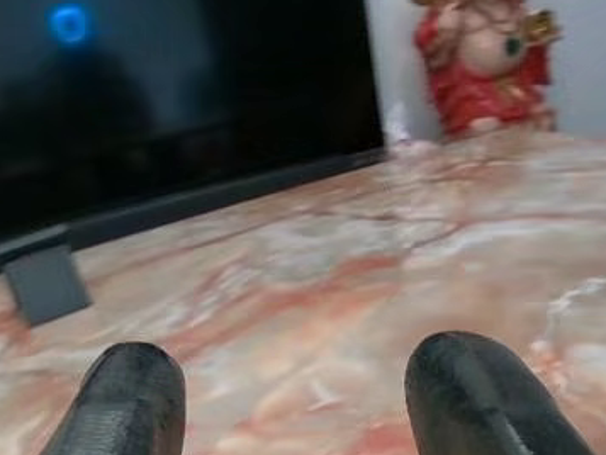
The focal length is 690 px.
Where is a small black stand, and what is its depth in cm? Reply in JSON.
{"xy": [34, 260], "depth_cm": 65.0}
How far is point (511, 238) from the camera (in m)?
0.588
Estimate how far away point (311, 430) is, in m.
0.385
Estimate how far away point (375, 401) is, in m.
0.397
